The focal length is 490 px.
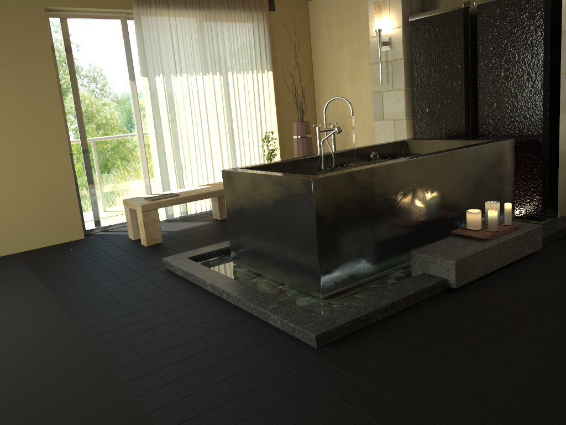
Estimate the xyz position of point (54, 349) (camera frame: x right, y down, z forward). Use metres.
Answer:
(-1.23, 0.78, 2.65)

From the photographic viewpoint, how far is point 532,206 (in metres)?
4.26

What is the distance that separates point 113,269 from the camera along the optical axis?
13.1 ft

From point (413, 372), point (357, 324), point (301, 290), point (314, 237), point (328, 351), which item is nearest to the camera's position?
point (413, 372)

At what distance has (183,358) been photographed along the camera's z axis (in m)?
2.41

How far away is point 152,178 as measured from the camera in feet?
18.8

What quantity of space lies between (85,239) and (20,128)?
1.25m

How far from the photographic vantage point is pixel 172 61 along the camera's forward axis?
5.48 meters

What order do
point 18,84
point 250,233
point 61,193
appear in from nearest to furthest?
point 250,233
point 18,84
point 61,193

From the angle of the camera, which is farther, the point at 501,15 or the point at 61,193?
the point at 61,193

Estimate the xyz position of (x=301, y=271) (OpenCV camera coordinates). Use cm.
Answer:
(11, 42, 304)

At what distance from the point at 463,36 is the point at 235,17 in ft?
8.93

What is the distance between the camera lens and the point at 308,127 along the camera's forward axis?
5.77 metres

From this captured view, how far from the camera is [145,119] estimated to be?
562 centimetres

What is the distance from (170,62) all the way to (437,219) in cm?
352

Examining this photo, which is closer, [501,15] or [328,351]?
[328,351]

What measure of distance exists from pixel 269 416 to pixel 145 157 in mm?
4253

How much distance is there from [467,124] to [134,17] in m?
3.58

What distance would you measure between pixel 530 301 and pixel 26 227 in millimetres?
4452

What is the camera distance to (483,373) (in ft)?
6.75

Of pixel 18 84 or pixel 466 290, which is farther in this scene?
pixel 18 84

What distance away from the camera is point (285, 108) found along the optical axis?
6505mm

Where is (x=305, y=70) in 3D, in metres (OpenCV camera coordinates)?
(0.31, -1.82, 6.64)
